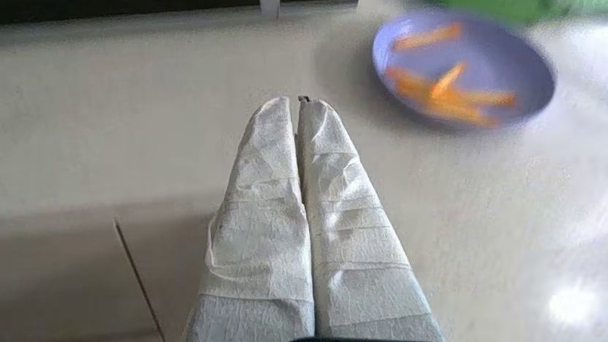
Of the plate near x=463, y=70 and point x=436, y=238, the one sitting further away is the plate near x=463, y=70.
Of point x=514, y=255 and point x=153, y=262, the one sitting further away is point x=153, y=262.
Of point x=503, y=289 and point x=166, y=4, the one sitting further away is point x=166, y=4.
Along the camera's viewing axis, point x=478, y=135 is 49.1 cm out.
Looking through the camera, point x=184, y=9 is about 53.4 cm away.
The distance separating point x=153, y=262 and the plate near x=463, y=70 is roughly 41.0 cm.
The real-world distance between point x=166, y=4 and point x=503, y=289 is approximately 44.6 cm.
